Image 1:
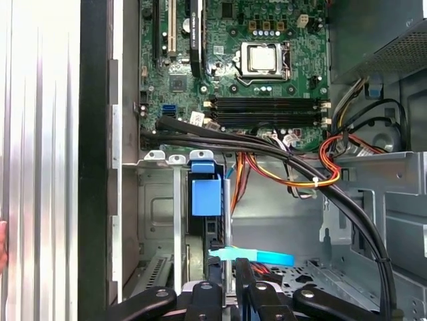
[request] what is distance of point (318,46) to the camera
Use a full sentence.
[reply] In camera coordinates, point (318,46) has a depth of 13.8 inches.
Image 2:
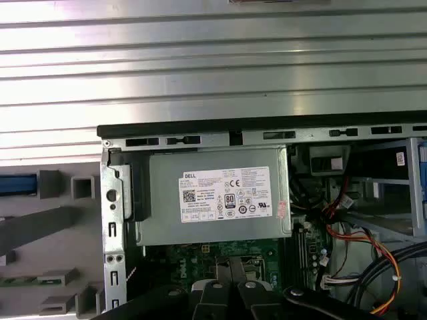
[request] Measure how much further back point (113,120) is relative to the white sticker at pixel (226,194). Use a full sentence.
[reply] Point (113,120) is farther from the camera than the white sticker at pixel (226,194) by 6.2 inches.
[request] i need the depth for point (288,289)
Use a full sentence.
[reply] Measured from the camera, point (288,289) is 4.2 inches away.
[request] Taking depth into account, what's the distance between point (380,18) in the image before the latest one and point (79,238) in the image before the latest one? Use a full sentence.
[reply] Going straight from point (380,18) in the image before the latest one to point (79,238) in the image before the latest one covers 12.9 inches.
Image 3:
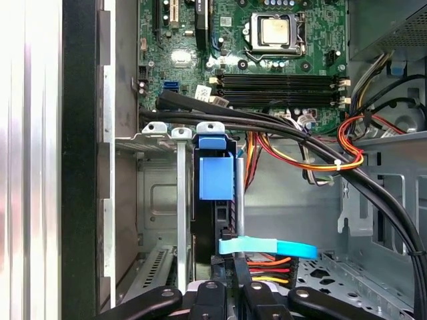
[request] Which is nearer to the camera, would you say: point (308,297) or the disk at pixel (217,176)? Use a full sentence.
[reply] Comparing point (308,297) with the disk at pixel (217,176), the nearer to the camera is point (308,297).
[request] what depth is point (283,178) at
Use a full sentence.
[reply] The estimated depth of point (283,178) from the camera is 12.8 inches.
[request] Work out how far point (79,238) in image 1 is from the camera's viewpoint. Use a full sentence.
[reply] The estimated depth of point (79,238) in image 1 from the camera is 6.7 inches.
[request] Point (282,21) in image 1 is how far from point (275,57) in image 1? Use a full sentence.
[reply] The vector from point (275,57) in image 1 to point (282,21) in image 1 has a length of 2.0 inches.
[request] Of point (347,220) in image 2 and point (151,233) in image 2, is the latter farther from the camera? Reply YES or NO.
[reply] NO.
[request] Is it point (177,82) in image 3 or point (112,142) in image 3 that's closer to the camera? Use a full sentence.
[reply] Of point (112,142) in image 3 and point (177,82) in image 3, the one nearer the lens is point (112,142) in image 3.
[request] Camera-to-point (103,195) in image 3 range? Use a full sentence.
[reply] Point (103,195) in image 3 has a depth from the camera of 5.8 inches.
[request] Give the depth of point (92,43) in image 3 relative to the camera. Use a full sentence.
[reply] Point (92,43) in image 3 sits 5.6 inches from the camera.
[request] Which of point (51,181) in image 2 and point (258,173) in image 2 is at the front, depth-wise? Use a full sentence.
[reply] Between point (258,173) in image 2 and point (51,181) in image 2, the nearer to the camera turns out to be point (258,173) in image 2.
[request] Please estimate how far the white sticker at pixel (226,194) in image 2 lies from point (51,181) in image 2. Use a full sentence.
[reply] The distance of the white sticker at pixel (226,194) in image 2 from point (51,181) in image 2 is about 10.4 inches.
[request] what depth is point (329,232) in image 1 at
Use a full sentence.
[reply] From where the picture was taken, point (329,232) in image 1 is about 11.7 inches away.
